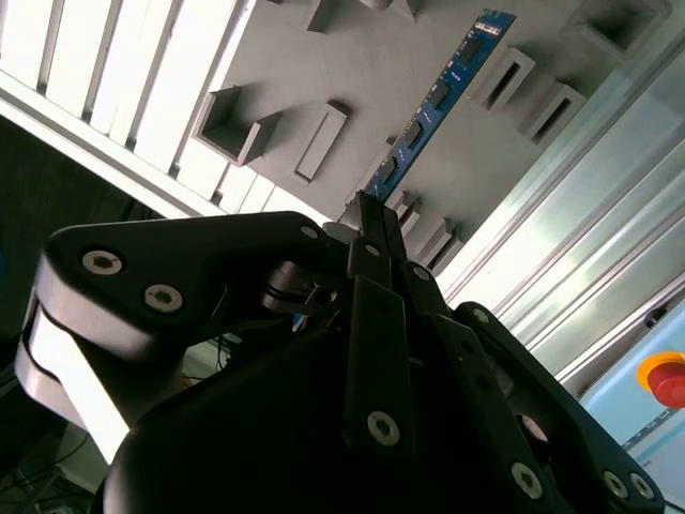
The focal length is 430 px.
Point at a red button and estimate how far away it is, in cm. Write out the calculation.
Location: (667, 377)
Opposite edges: (666, 363), (666, 405)
Size in pixels = 405 - 363 = 42 px
True size ≈ 2.7 cm
Depth = focal length · true size / size in pixels = 430 · 2.7 / 42 = 27.6 cm
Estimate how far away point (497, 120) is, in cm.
27.0
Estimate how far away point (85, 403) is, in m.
0.07
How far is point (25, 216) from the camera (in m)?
1.41
